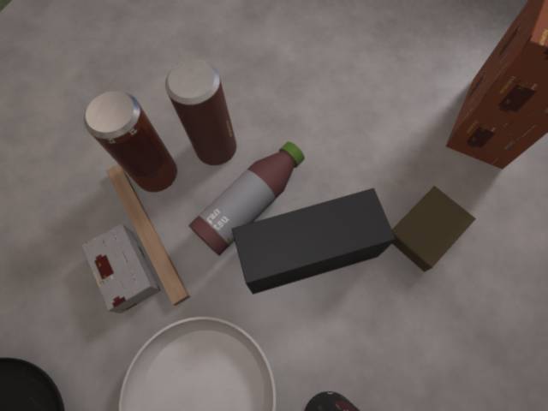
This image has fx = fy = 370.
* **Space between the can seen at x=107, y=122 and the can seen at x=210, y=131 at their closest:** 2.8 cm
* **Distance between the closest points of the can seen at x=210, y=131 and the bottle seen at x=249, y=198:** 3.6 cm
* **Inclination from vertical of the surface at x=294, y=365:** 90 degrees
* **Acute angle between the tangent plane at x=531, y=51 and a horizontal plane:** 90 degrees
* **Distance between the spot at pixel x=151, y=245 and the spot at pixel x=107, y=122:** 14.8 cm
